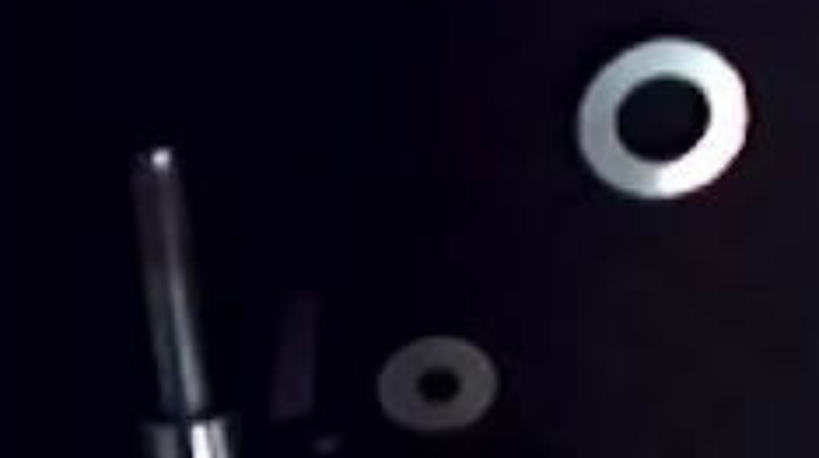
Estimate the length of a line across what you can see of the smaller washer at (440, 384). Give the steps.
Physical size ≈ 1.7 cm
Opposite edges: (379, 384), (495, 384)
Size in the image = 495 − 379 = 116 px
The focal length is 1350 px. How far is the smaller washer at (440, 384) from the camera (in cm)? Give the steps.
Depth = focal length × physical size / size in the image = 1350 × 1.7 / 116 = 19.8 cm
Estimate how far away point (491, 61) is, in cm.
17.5
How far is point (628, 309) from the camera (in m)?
0.195
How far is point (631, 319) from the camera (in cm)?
19.6
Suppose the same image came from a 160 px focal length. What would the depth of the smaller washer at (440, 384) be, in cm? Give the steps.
Depth = focal length × physical size / size in the image = 160 × 1.7 / 116 = 2.3 cm
